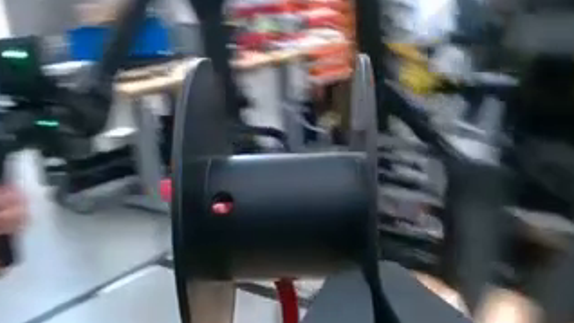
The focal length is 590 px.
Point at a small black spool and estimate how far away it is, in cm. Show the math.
Location: (273, 212)
Edges: (172, 218), (376, 218)
Span in the image = 376 - 172 = 204 px
True span ≈ 3.9 cm
Depth = focal length × true span / span in the image = 590 × 3.9 / 204 = 11.3 cm
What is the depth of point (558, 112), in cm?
25.3
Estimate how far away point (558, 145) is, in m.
0.256
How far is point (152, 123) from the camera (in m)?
3.368
